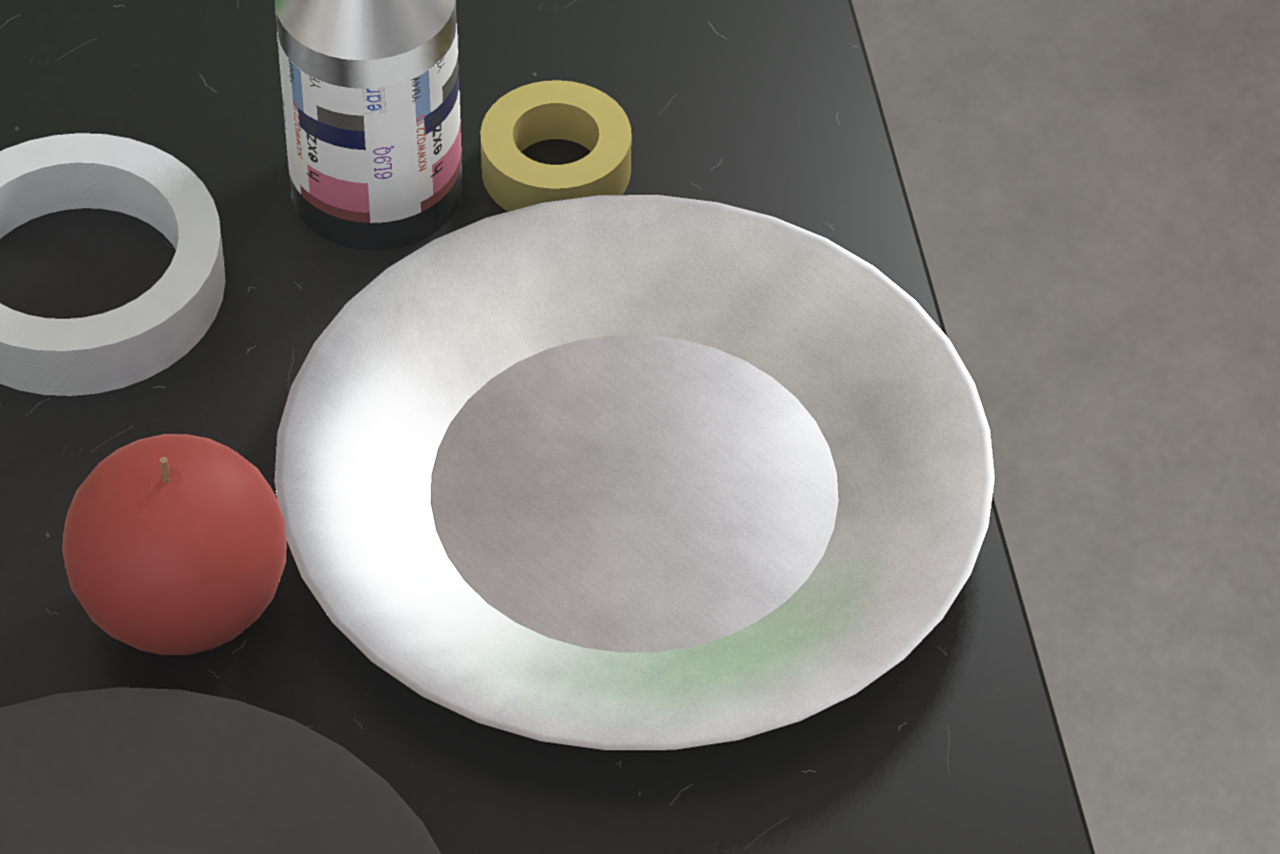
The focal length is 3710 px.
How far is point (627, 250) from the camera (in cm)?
133.3
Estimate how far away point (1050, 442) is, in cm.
250.2
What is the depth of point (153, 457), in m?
1.202
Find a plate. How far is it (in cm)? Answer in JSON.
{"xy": [634, 472], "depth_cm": 128.1}
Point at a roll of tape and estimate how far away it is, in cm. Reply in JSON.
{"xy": [141, 322], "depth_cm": 129.5}
